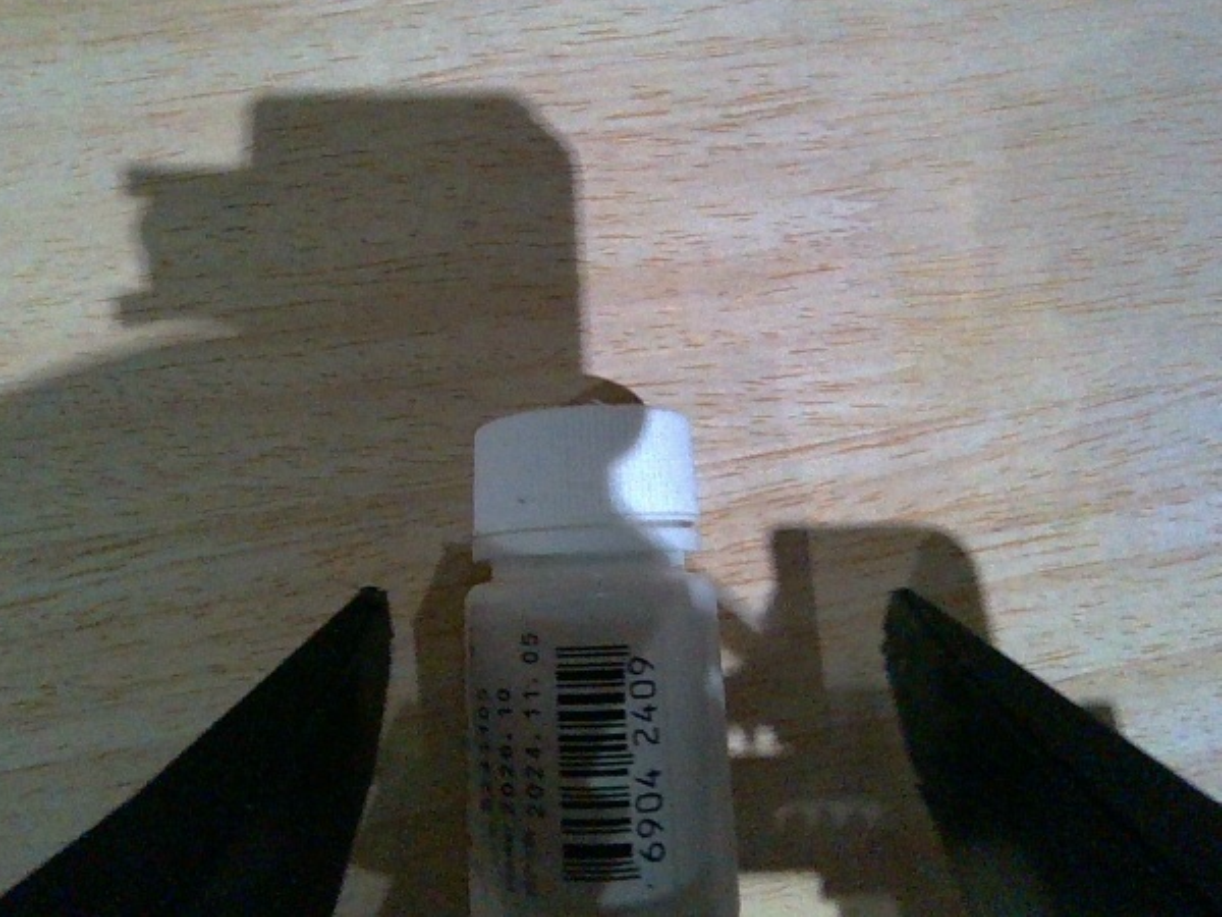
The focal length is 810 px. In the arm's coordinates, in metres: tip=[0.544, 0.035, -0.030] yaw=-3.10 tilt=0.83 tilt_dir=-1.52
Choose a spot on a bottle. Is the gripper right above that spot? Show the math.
Bottle: pixel (591, 736)
Spot straight below the gripper: (634, 619)
Gap right in the picture ≈ -0.006 m
Gap up in the picture ≈ -0.013 m
Picture right, in the arm's axes = (cos(yaw), sin(yaw)) = (cos(-3.10), sin(-3.10)) = (-0.999, -0.042)
Picture up, in the arm's axes = (-sin(yaw), cos(yaw)) = (0.042, -0.999)
Move = gap right * picture right + gap up * picture up = -0.006 * (-0.999, -0.042) + (-0.013) * (0.042, -0.999) = (0.005, 0.013) m
Goal = tip + move = (0.544, 0.035) + (0.005, 0.013) = (0.549, 0.048) m
Length of the move = sqrt(0.005^2 + 0.013^2) = 0.014 m
Lined up (within 0.02 m)? 0.014 < 0.02, so yes
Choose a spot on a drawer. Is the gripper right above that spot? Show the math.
Drawer: pixel (836, 206)
Spot straight below the gripper: (634, 619)
Gap right in the picture ≈ 0.033 m
Gap up in the picture ≈ 0.064 m
Picture right, in the arm's axes = (cos(yaw), sin(yaw)) = (cos(-3.10), sin(-3.10)) = (-0.999, -0.042)
Picture up, in the arm's axes = (-sin(yaw), cos(yaw)) = (0.042, -0.999)
Move = gap right * picture right + gap up * picture up = 0.033 * (-0.999, -0.042) + 0.064 * (0.042, -0.999) = (-0.030, -0.065) m
Goal = tip + move = (0.544, 0.035) + (-0.030, -0.065) = (0.514, -0.030) m
Length of the move = sqrt((-0.030)^2 + (-0.065)^2) = 0.072 m
Lined up (within 0.02 m)? 0.072 >= 0.02, so no
